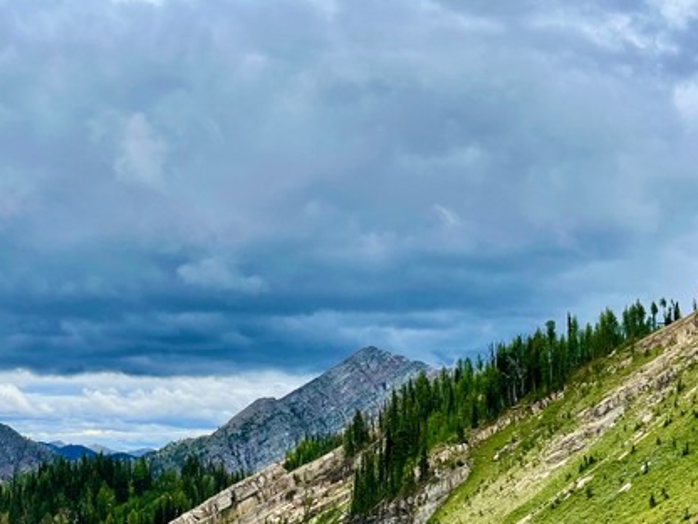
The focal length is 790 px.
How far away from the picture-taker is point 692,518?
3130cm

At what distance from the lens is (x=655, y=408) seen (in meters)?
59.5

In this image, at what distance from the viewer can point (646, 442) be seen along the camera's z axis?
50824mm

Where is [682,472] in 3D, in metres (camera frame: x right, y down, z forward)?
(16.51, 10.88, 41.13)

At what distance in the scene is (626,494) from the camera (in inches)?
1704

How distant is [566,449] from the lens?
225 feet

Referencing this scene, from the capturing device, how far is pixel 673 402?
57179 millimetres

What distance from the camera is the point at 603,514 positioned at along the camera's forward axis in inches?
1656

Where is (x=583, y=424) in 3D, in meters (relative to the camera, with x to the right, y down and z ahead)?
(20.44, 14.89, 72.32)

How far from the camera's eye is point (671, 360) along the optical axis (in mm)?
72197

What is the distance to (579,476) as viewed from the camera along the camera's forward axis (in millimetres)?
53915
